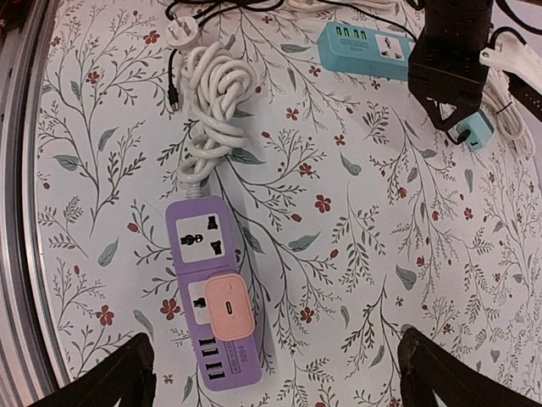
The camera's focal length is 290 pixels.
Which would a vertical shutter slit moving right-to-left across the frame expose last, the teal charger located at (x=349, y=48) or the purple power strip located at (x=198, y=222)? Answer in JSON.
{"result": "the purple power strip"}
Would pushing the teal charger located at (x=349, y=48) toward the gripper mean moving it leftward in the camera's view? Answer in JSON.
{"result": "yes"}
